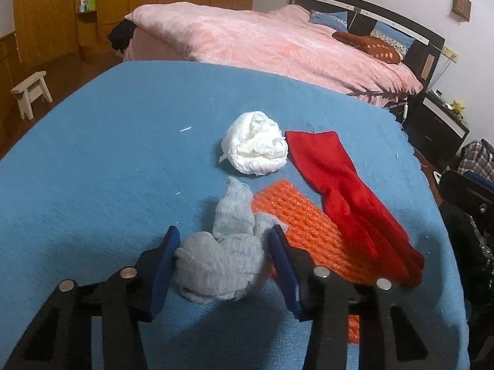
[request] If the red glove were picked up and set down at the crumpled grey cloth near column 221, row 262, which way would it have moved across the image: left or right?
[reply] Left.
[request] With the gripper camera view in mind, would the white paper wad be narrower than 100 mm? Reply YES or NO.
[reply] YES.
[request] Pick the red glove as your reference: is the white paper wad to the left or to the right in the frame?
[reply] Left.
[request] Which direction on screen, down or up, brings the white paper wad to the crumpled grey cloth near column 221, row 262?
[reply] Down.
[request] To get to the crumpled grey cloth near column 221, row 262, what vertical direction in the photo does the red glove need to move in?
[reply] Down.
